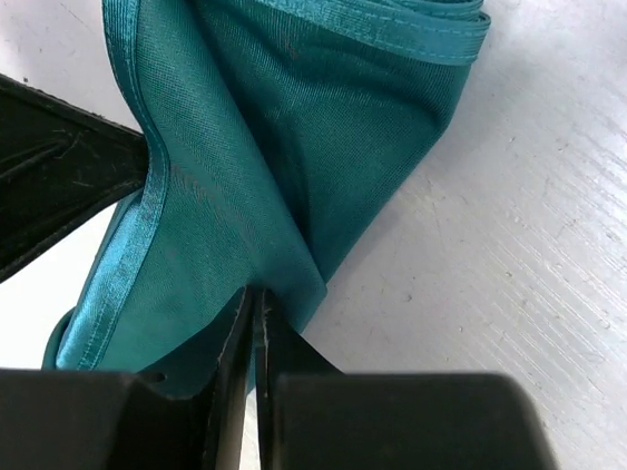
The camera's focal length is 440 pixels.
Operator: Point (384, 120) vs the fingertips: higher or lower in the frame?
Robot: higher
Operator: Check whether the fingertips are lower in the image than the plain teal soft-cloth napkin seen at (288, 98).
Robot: yes
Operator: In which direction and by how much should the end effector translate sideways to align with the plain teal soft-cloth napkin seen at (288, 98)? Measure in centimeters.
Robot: right 1.1
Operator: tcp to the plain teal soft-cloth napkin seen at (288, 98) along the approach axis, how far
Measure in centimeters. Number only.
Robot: 2.8
